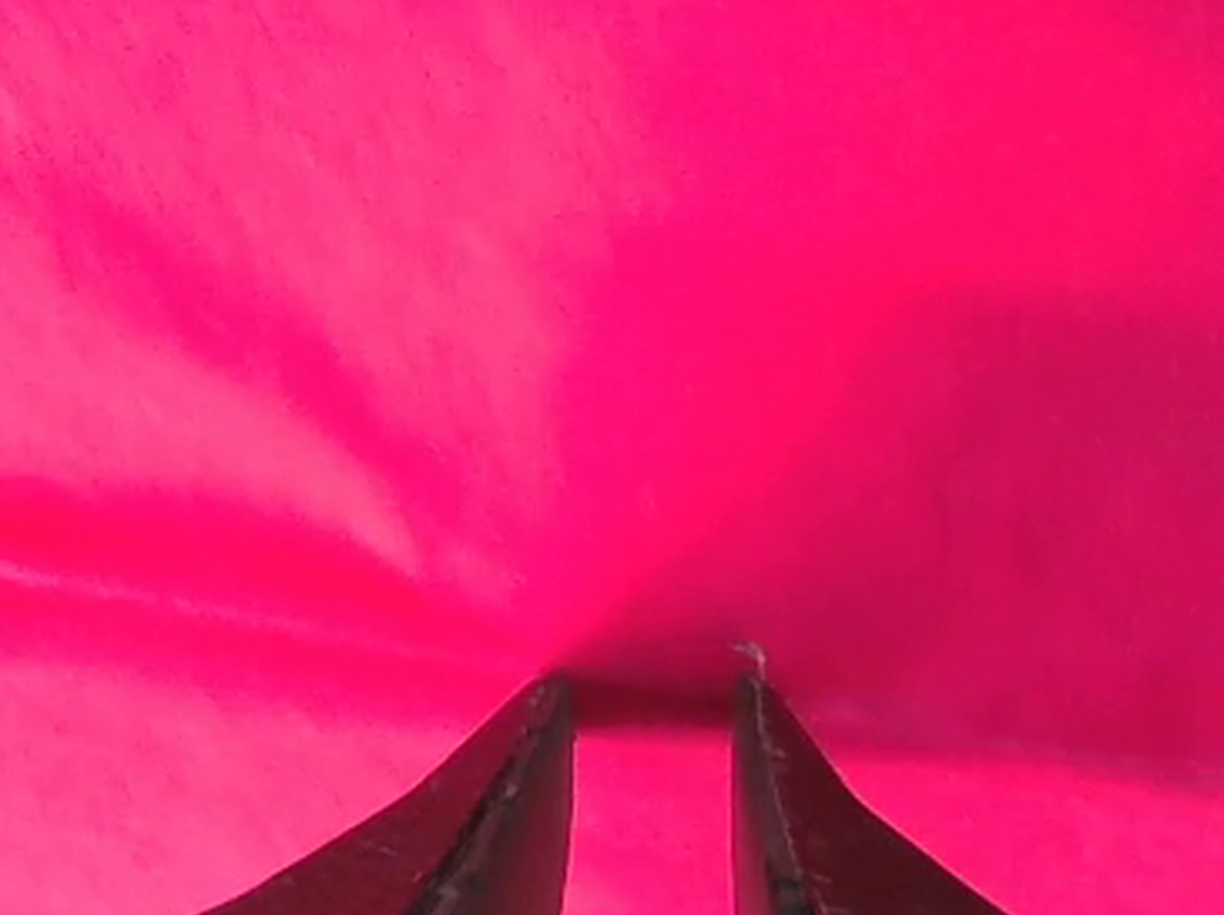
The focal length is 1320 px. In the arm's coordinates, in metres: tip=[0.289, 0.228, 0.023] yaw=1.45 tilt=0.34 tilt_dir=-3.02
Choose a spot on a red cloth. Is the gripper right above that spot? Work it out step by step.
Red cloth: at (259, 256)
Spot straight below the gripper: (653, 685)
Offset right in the picture ≈ -0.038 m
Offset up in the picture ≈ 0.052 m
Picture right, in the arm's axes = (cos(yaw), sin(yaw)) = (cos(1.45), sin(1.45)) = (0.121, 0.993)
Picture up, in the arm's axes = (-sin(yaw), cos(yaw)) = (-0.993, 0.121)
Move = offset right * picture right + offset up * picture up = -0.038 * (0.121, 0.993) + 0.052 * (-0.993, 0.121) = (-0.056, -0.031) m
Target = tip + move = (0.289, 0.228) + (-0.056, -0.031) = (0.233, 0.197) m
Length of the move = sqrt((-0.056)^2 + (-0.031)^2) = 0.064 m
Lined up (within 0.02 m)? 0.064 >= 0.02, so no
